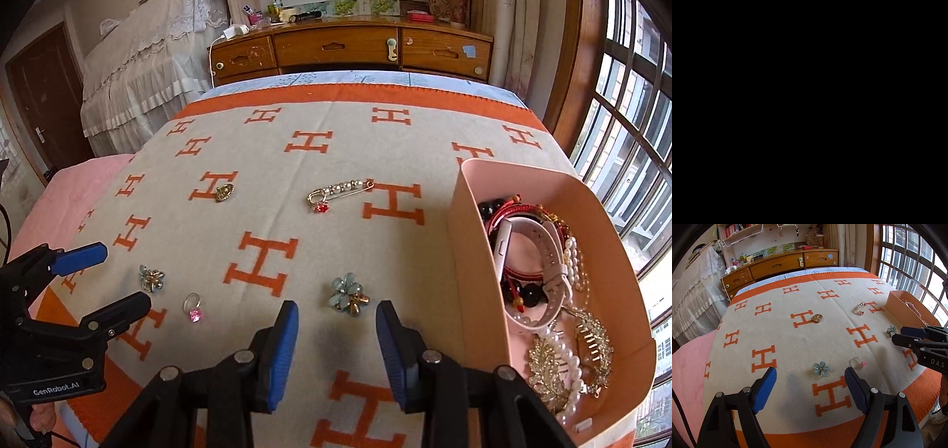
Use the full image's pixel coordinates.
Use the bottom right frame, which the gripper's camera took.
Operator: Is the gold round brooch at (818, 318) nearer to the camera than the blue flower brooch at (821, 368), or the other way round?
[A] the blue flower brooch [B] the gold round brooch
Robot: A
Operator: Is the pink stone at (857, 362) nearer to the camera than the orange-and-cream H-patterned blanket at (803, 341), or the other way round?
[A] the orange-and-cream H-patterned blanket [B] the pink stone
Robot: B
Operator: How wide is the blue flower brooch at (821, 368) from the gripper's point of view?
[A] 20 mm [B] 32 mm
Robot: A
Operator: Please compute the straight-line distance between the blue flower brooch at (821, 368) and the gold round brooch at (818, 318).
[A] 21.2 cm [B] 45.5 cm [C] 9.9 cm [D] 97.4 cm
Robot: C
